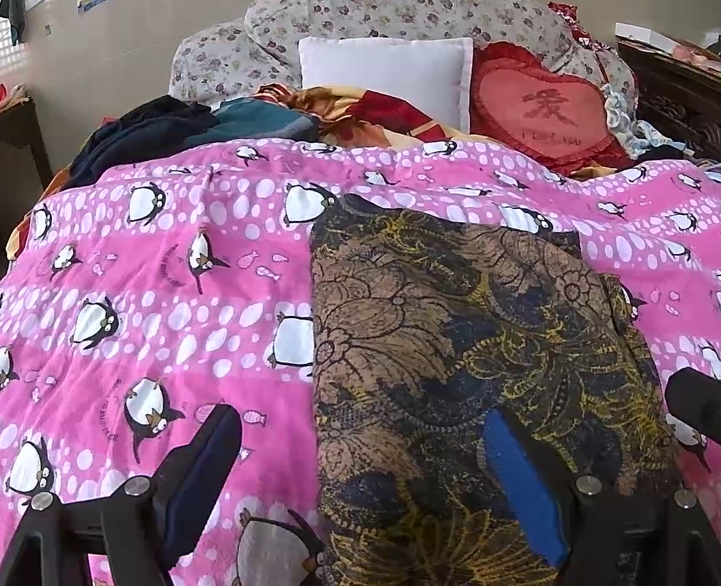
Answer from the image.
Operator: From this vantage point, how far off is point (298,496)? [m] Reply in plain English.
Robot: Point (298,496) appears at a camera distance of 0.162 meters.
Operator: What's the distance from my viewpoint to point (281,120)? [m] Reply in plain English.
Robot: From the viewpoint of this photo, point (281,120) is 0.605 meters away.
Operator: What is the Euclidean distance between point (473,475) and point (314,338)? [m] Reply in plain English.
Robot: The 3D distance between point (473,475) and point (314,338) comes to 0.114 meters.
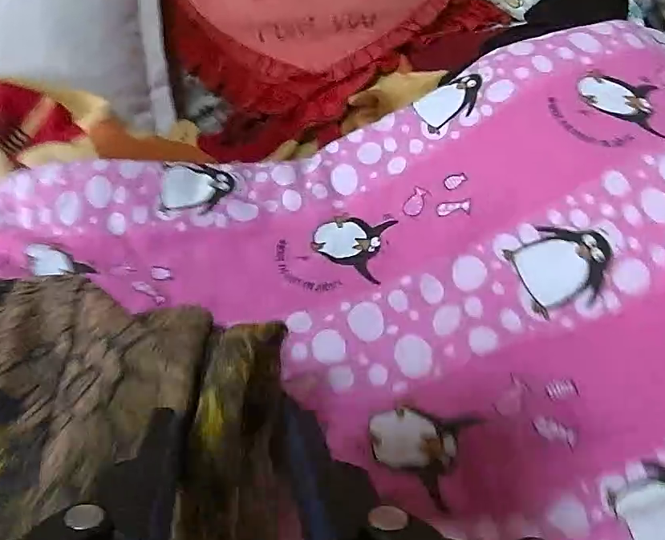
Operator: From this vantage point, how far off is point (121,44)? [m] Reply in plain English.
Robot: Point (121,44) appears at a camera distance of 0.500 meters.
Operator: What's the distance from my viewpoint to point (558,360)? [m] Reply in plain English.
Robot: From the viewpoint of this photo, point (558,360) is 0.203 meters away.
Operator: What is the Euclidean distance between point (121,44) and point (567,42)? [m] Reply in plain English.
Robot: The 3D distance between point (121,44) and point (567,42) comes to 0.474 meters.
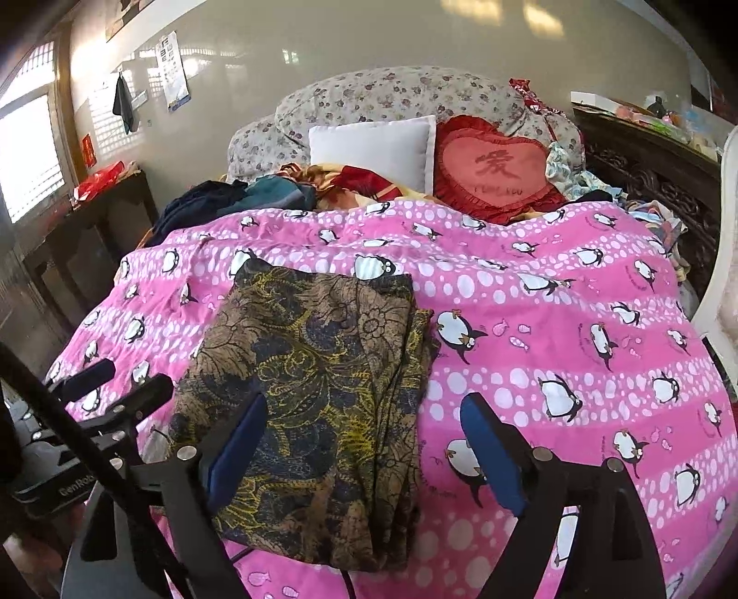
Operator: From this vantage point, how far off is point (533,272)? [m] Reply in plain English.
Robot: Point (533,272) appears at a camera distance of 0.381 meters.
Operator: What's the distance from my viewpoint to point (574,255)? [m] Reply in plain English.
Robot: From the viewpoint of this photo, point (574,255) is 0.368 meters away.
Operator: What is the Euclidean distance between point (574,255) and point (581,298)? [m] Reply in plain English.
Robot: The 3D distance between point (574,255) and point (581,298) comes to 0.161 meters.
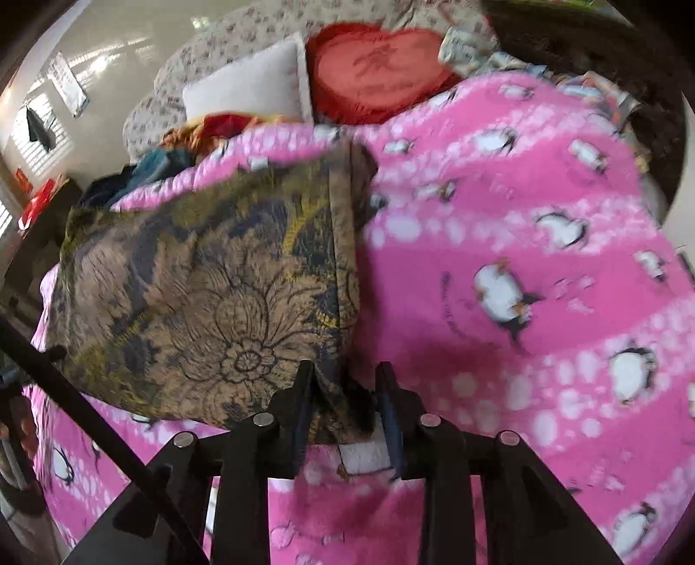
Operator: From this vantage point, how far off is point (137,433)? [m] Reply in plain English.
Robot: Point (137,433) appears at a camera distance of 0.143 meters.
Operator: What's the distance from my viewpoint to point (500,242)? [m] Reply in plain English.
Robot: From the viewpoint of this photo, point (500,242) is 0.142 meters away.
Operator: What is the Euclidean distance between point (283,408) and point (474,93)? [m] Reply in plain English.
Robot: The 3D distance between point (283,408) and point (474,93) comes to 0.392 meters.
